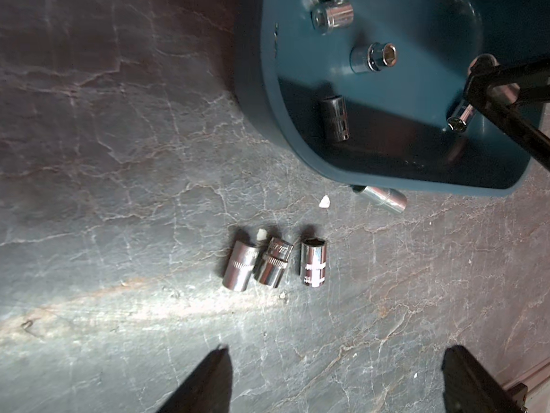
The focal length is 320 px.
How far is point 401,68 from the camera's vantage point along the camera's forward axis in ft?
0.718

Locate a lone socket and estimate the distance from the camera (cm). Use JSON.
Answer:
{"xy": [382, 197], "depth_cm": 21.9}

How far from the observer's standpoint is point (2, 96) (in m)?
0.139

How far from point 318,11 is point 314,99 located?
46 mm

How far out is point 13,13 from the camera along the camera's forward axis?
0.134 m

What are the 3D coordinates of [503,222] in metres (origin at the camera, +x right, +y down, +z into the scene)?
(0.280, 0.019, 0.347)

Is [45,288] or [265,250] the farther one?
[265,250]

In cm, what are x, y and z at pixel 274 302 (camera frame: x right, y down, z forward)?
(0.2, 5.7, 21.4)

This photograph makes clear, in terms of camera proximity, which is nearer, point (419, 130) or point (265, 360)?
point (265, 360)

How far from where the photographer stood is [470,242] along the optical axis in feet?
1.039

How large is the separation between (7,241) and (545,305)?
25.85 inches

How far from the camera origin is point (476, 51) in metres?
0.249

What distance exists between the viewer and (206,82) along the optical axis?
0.549 ft

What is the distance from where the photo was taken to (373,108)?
215 mm

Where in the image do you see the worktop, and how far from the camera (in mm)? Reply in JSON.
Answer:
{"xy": [34, 97], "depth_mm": 142}

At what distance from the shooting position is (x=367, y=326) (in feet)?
0.859

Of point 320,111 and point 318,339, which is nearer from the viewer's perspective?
point 320,111

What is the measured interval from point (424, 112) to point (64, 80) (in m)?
0.227

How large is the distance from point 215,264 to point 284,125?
0.100m
